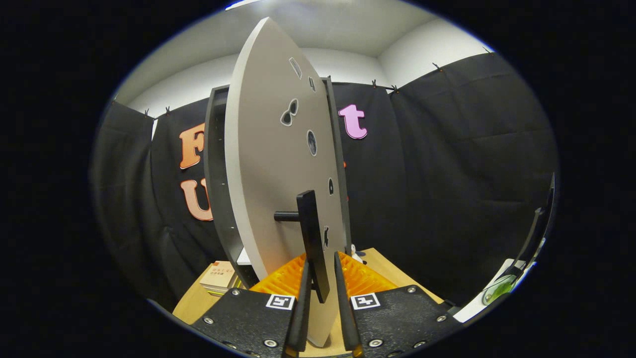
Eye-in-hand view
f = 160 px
the spot at pixel <373, 164> z-depth: 876 millimetres
the spot at pixel <207, 130>-to-spot at pixel <353, 117> depth gap: 604 millimetres
the spot at pixel <353, 117> to the spot at pixel <373, 164> straight line: 326 millimetres
point-to-point distance the spot at pixel <355, 281>–the spot at pixel <359, 228>: 837 millimetres
straight-line distance the spot at pixel <375, 100> to the spot at pixel <207, 130>: 987 millimetres
